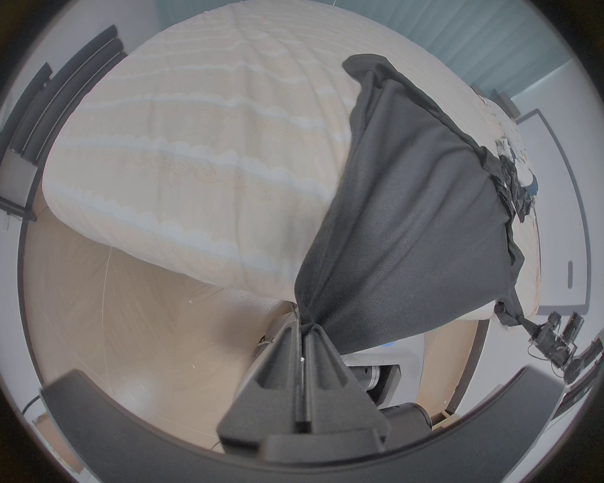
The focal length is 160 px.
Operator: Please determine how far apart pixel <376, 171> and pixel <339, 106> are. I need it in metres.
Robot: 0.103
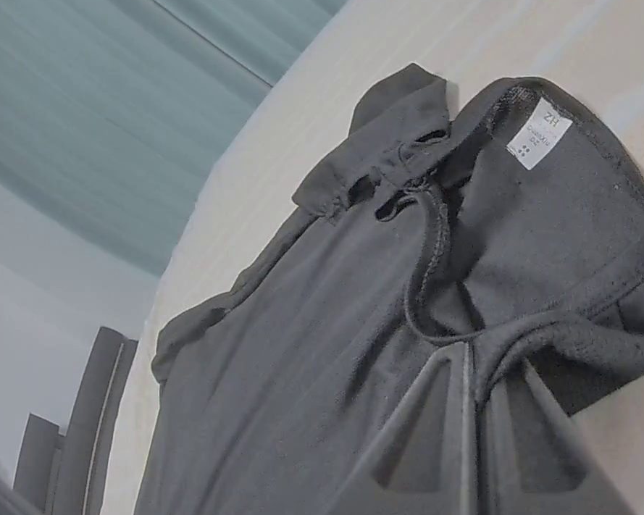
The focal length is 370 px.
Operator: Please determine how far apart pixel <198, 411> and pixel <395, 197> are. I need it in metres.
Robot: 0.282
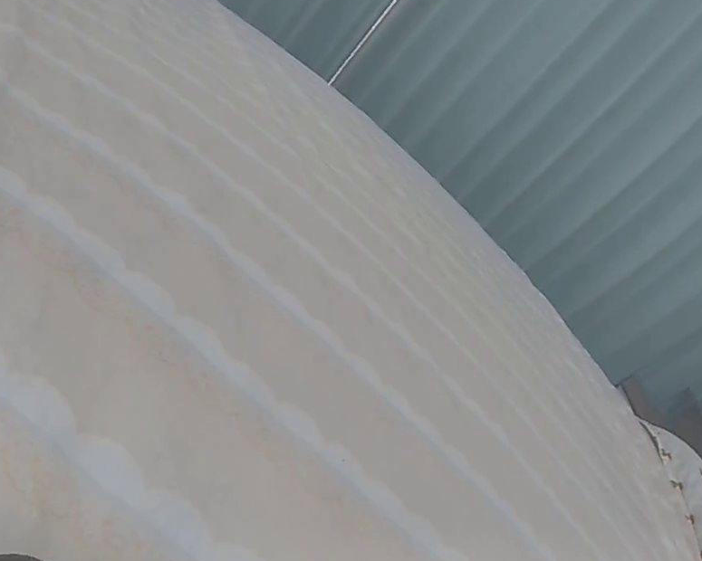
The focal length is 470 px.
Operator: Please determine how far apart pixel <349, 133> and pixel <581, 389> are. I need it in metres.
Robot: 0.565
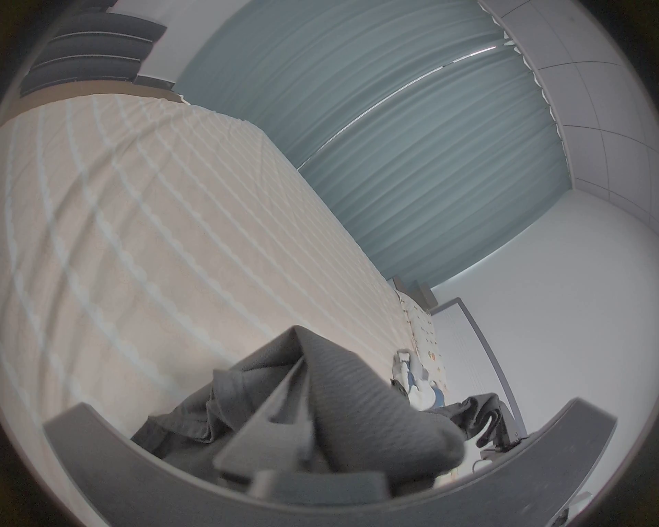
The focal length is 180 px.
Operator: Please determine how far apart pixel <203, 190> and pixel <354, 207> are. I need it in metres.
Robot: 1.246
